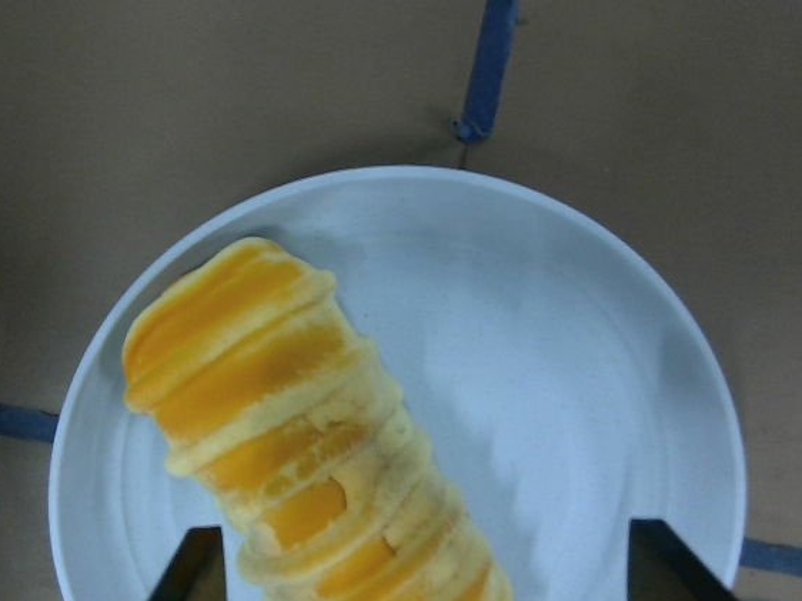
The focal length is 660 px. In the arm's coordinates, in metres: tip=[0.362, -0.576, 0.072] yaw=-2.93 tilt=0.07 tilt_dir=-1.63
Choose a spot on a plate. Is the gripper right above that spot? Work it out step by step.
Plate: at (561, 379)
Going straight down, the gripper lands at: (414, 502)
Error right in the image ≈ 0.051 m
Error up in the image ≈ 0.027 m
Image right, in the arm's axes = (cos(yaw), sin(yaw)) = (cos(-2.93), sin(-2.93)) = (-0.978, -0.210)
Image up, in the arm's axes = (-sin(yaw), cos(yaw)) = (0.210, -0.978)
Move = error right · image right + error up · image up = 0.051 · (-0.978, -0.210) + 0.027 · (0.210, -0.978) = (-0.044, -0.037) m
Goal = tip + move = (0.362, -0.576) + (-0.044, -0.037) = (0.318, -0.613) m
Distance to move = √((-0.044)² + (-0.037)²) = 0.057 m
Lined up (within 0.02 m)? 0.057 ≥ 0.02, so no
